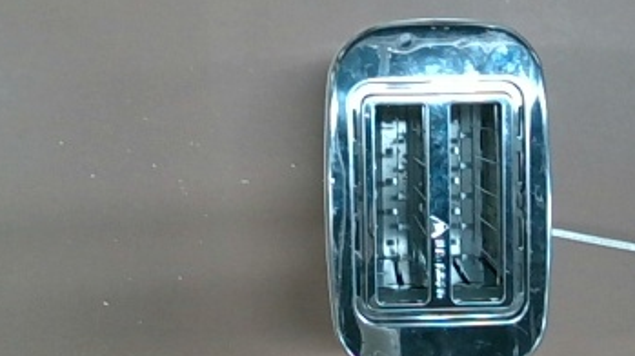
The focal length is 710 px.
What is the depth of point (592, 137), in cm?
65.8
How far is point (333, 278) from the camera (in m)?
0.483
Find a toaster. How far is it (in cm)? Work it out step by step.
Location: (437, 200)
Edges: (327, 202), (551, 197)
Apparent span = √((551 − 327)² + (202 − 197)²) = 224 px
Actual span ≈ 15.3 cm
Distance from the camera = focal length × actual span ÷ apparent span = 710 × 15.3 ÷ 224 = 48.5 cm
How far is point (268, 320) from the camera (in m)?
0.660
